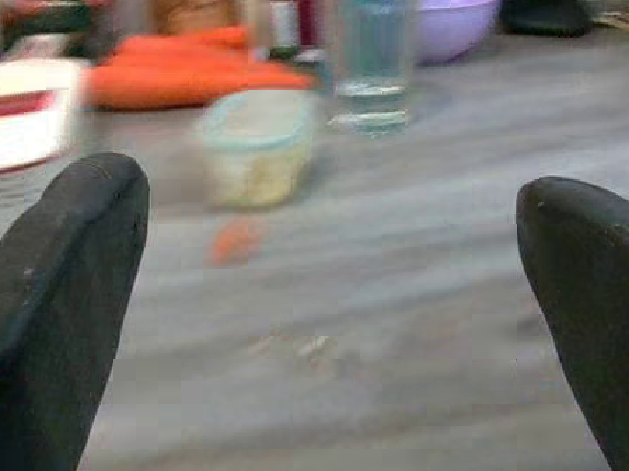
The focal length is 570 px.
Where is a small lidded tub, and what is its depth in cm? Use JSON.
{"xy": [254, 146], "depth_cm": 30.4}
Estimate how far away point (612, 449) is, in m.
0.076
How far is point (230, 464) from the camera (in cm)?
17.9
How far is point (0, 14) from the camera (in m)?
0.560
